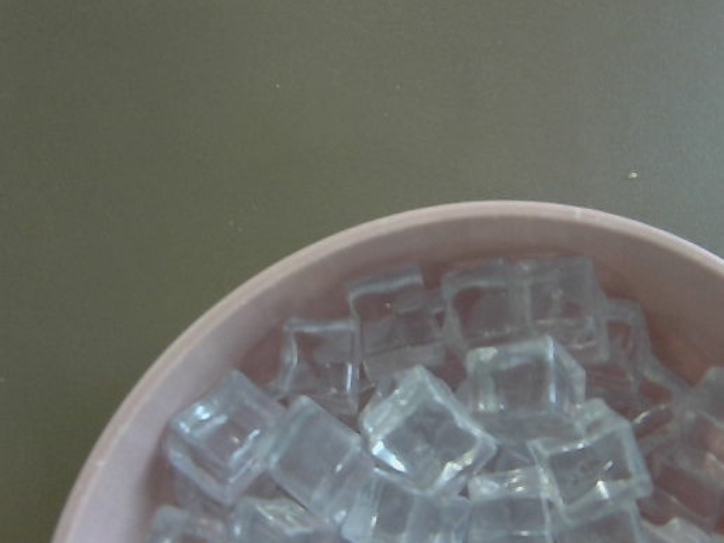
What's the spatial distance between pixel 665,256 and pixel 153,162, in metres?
0.172 m.
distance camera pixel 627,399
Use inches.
6.8 in.
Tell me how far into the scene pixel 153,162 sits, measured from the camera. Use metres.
0.234 m.
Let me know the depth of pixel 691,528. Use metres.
0.171 m.
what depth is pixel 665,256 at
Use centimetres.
14.7 cm.
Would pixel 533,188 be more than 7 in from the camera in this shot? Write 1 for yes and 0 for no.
1
